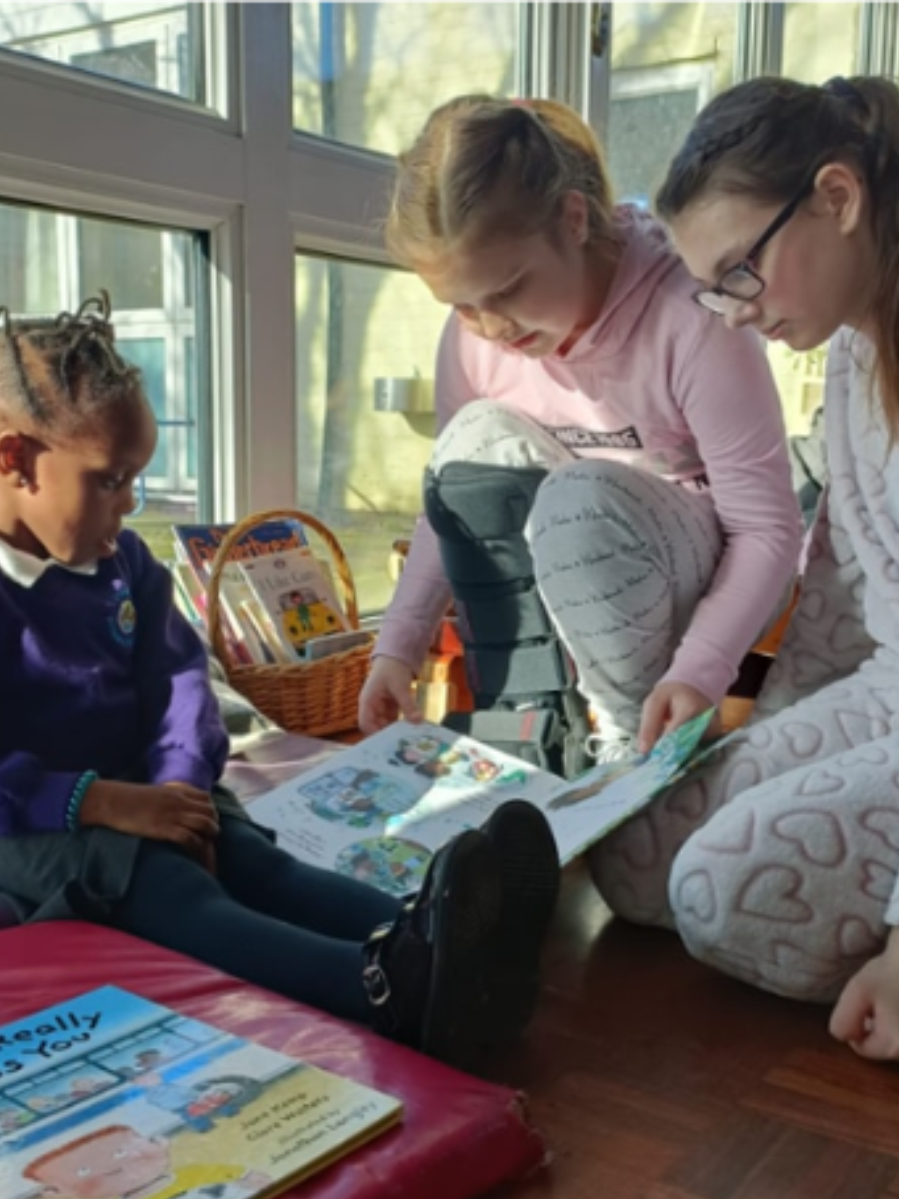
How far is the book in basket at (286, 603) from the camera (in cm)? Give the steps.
Edge pixels: (253, 557), (303, 657)
Physical size ≈ 16.3 cm
Size in the image = √((303 − 253)² + (657 − 557)²) = 112 px
Focal length ≈ 1330 px
Distance = focal length × physical size / size in the image = 1330 × 16.3 / 112 = 193.6 cm
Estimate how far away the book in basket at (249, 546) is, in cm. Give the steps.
Edge pixels: (174, 549), (308, 544)
Physical size ≈ 19.4 cm
Size in the image = √((308 − 174)² + (549 − 544)²) = 134 px
Distance = focal length × physical size / size in the image = 1330 × 19.4 / 134 = 192.6 cm
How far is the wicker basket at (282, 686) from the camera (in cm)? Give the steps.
Edge pixels: (255, 512), (320, 737)
Physical size ≈ 31.5 cm
Size in the image = √((320 − 255)² + (737 − 512)²) = 234 px
Distance = focal length × physical size / size in the image = 1330 × 31.5 / 234 = 179.0 cm
